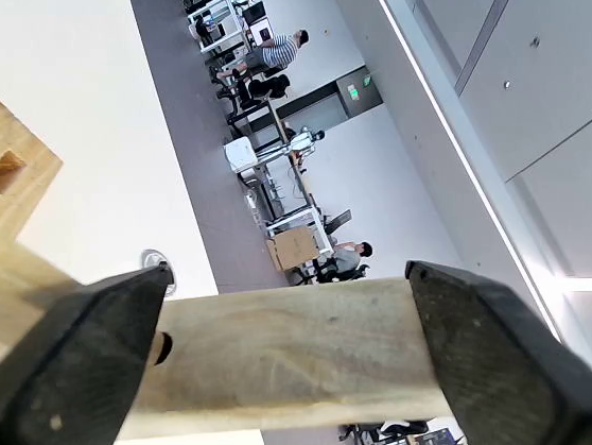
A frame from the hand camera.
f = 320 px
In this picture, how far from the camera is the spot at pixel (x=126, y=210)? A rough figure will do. Around 0.31 m
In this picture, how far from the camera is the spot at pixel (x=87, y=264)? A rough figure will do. Around 0.24 m
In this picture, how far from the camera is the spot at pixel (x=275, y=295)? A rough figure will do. Around 0.10 m
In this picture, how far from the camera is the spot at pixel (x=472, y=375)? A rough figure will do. Around 0.07 m
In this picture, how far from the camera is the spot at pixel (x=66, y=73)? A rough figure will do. Around 0.31 m
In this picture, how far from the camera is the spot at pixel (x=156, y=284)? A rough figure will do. Around 0.08 m
